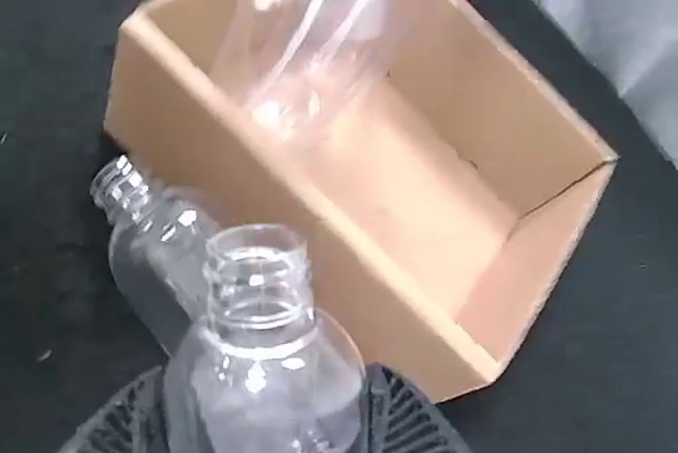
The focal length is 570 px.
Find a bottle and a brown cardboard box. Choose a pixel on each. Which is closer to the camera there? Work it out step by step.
Bottle: at (265, 377), depth ≈ 10.2 cm
Brown cardboard box: at (443, 210), depth ≈ 26.3 cm
Compare the depths: 10.2 < 26.3
Closer to the camera: bottle
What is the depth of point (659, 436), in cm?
26.6
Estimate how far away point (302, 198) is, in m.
0.174
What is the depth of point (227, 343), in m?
0.103
